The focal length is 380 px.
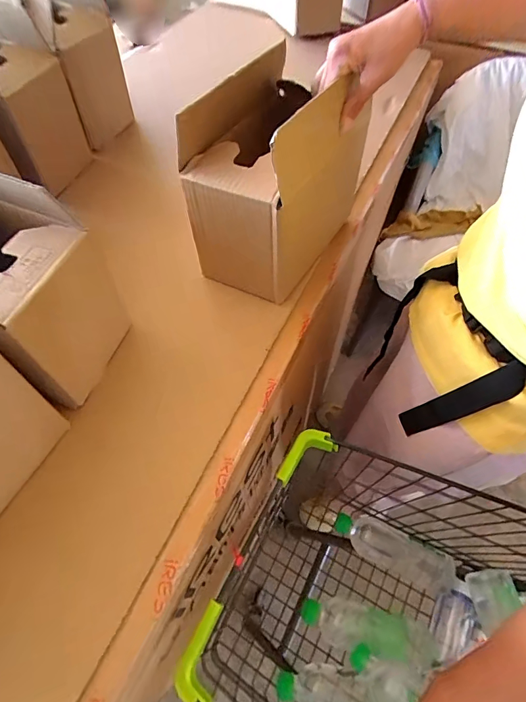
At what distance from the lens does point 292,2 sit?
4.432ft

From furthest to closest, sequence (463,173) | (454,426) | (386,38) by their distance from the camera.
(463,173) > (454,426) > (386,38)

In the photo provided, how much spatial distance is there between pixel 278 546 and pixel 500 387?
1.498ft

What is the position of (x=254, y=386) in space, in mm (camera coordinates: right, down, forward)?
(-10, 43, 463)

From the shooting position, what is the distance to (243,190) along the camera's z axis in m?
0.403

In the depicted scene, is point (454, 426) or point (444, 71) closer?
point (454, 426)

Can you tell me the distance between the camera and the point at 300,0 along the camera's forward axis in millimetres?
859

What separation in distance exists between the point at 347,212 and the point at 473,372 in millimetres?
335

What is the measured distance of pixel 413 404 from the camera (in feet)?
1.696

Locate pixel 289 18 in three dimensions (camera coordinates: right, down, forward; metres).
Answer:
(0.097, -1.214, 1.371)

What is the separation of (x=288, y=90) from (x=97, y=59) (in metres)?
0.397

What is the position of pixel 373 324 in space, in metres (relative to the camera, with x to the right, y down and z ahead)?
(0.348, -0.082, 1.185)

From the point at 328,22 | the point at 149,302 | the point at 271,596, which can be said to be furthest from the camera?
the point at 328,22

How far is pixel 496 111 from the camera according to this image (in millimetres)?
971

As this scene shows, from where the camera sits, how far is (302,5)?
87.4 centimetres

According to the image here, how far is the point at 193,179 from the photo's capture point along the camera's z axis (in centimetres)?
42.0

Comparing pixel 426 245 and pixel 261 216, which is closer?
pixel 261 216

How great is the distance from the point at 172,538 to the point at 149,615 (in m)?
0.064

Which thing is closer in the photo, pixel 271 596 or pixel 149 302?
pixel 149 302

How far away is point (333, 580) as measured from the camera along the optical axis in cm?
64.2

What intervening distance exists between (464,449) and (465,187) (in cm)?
93.3

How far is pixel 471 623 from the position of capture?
60.8 centimetres

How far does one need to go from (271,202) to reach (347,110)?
148 mm
